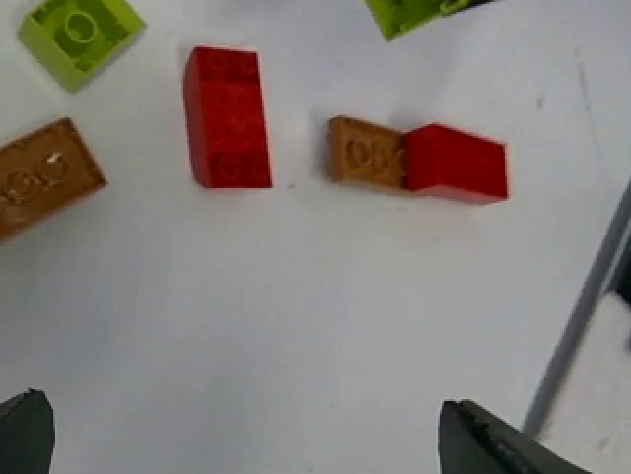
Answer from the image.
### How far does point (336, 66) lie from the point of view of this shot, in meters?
0.411

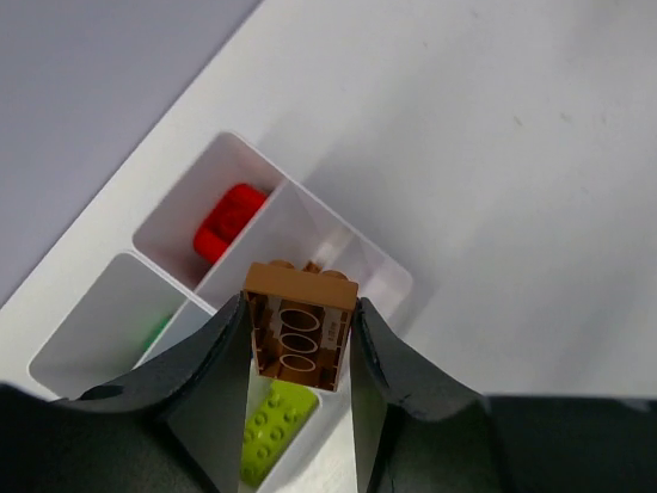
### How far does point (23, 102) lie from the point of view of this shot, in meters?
0.361

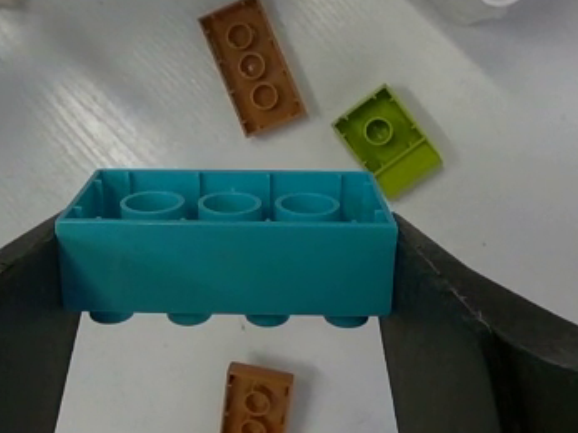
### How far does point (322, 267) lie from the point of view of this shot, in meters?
0.124

